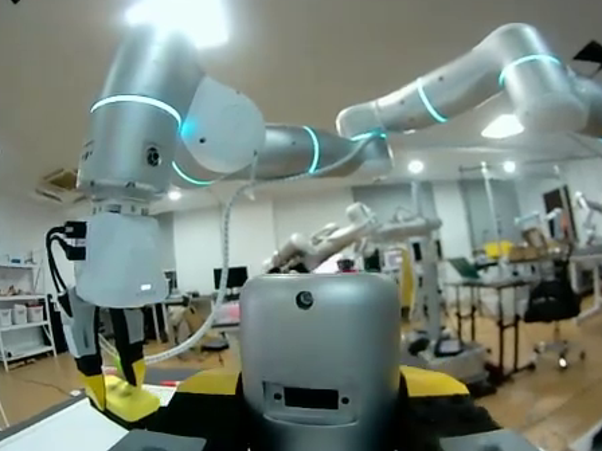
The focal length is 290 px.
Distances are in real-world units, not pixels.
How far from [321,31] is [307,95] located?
861 millimetres

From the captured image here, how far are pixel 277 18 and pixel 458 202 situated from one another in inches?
171.66

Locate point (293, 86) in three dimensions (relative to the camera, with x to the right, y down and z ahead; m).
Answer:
(-0.093, -1.315, 2.466)

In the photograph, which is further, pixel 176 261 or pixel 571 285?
pixel 176 261

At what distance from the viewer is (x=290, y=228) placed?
195.36 inches

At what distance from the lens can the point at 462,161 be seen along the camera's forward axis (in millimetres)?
4210

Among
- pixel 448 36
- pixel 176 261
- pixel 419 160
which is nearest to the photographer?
pixel 448 36

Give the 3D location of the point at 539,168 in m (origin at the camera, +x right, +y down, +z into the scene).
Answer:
(4.424, -1.201, 3.899)

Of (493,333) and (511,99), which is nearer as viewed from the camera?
(511,99)

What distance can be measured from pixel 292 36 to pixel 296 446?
2325mm

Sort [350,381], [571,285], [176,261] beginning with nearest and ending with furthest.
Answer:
[350,381] < [571,285] < [176,261]

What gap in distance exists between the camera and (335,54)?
6.732 ft

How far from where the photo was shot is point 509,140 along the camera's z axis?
11.458 ft

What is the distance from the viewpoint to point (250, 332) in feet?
0.249

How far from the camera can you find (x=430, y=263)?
1915 mm

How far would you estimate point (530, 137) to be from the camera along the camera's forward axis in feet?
10.740

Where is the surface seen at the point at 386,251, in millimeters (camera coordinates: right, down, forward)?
(1407, 427, 4550)

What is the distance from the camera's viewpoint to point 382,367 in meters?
0.069

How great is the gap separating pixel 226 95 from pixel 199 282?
492.7 centimetres

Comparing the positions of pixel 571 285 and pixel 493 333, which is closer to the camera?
pixel 571 285

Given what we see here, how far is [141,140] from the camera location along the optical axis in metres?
0.208

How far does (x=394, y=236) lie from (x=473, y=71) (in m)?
1.508
